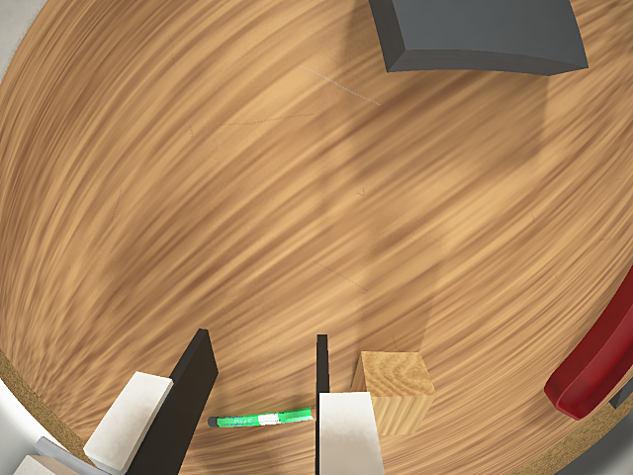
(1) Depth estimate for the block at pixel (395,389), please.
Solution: Approximately 10.8 cm.
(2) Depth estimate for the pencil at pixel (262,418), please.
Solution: Approximately 14.9 cm.
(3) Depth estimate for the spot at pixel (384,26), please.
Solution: Approximately 7.8 cm.
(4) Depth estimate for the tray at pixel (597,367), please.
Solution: Approximately 14.4 cm.
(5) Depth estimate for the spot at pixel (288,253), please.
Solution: Approximately 11.9 cm.
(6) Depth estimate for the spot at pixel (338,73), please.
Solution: Approximately 9.5 cm.
